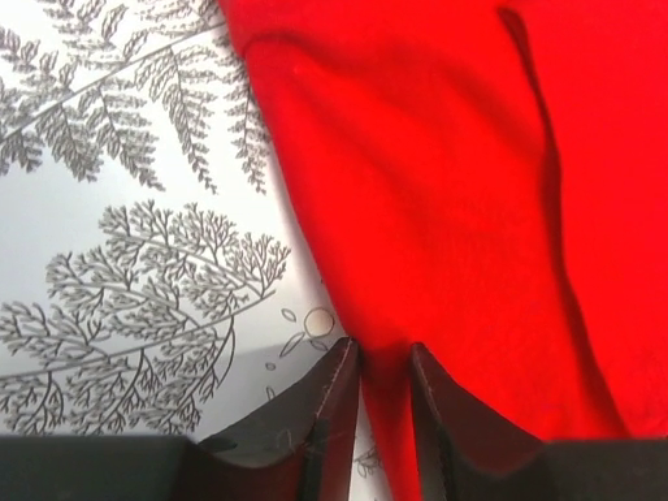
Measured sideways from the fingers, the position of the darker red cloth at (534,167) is 51 mm to the right.
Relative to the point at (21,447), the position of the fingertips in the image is higher.
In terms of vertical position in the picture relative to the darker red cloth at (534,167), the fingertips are further down.
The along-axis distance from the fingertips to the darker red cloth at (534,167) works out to 58 mm.
